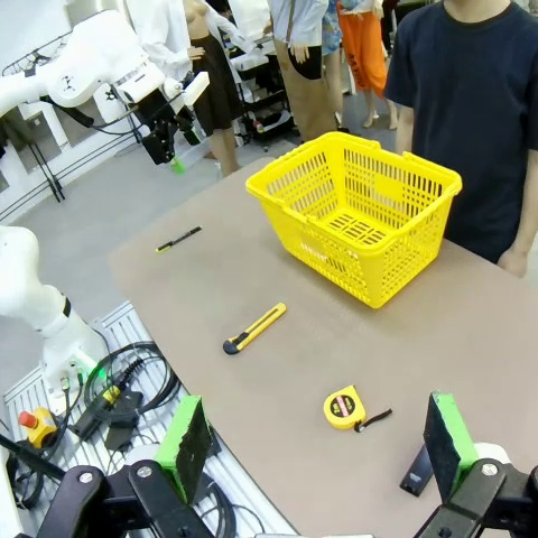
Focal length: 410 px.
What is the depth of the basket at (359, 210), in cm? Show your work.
Actual span ~ 37.1 cm
Edge pixels: (286, 154), (436, 256)
Apparent span = sqrt((436 - 286)**2 + (256 - 154)**2) = 181 px
Depth = focal length * actual span / apparent span = 410 * 37.1 / 181 = 84.0 cm
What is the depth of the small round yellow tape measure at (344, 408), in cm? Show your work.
Actual span ~ 6.0 cm
Edge pixels: (326, 418), (361, 401)
Apparent span = sqrt((361 - 326)**2 + (418 - 401)**2) = 39 px
Depth = focal length * actual span / apparent span = 410 * 6.0 / 39 = 63.1 cm
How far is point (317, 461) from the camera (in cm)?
56.9
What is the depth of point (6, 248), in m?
0.69
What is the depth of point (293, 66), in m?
2.04
